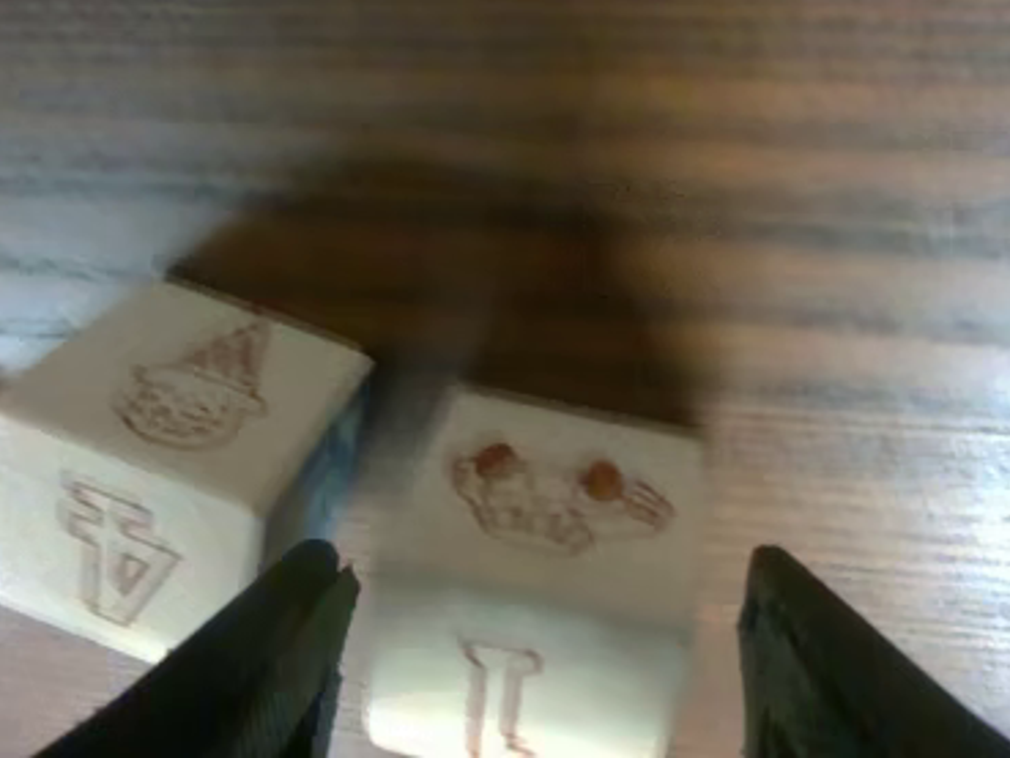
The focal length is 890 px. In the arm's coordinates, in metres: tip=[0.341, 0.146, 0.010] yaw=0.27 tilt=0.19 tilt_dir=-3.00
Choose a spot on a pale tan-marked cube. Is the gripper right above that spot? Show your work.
Pale tan-marked cube: at (535, 584)
Where the gripper would land: (535, 588)
Offset right in the picture ~ 0.002 m
Offset up in the picture ~ 0.010 m
Picture right, in the arm's axes = (cos(yaw), sin(yaw)) = (cos(0.27), sin(0.27)) = (0.964, 0.267)
Picture up, in the arm's axes = (-sin(yaw), cos(yaw)) = (-0.267, 0.964)
Move = offset right * picture right + offset up * picture up = 0.002 * (0.964, 0.267) + 0.010 * (-0.267, 0.964) = (-0.001, 0.010) m
New position = tip + move = (0.341, 0.146) + (-0.001, 0.010) = (0.340, 0.156) m
Length of the move = sqrt((-0.001)**2 + 0.010**2) = 0.010 m
Lined up (within 0.02 m)? 0.010 < 0.02, so yes
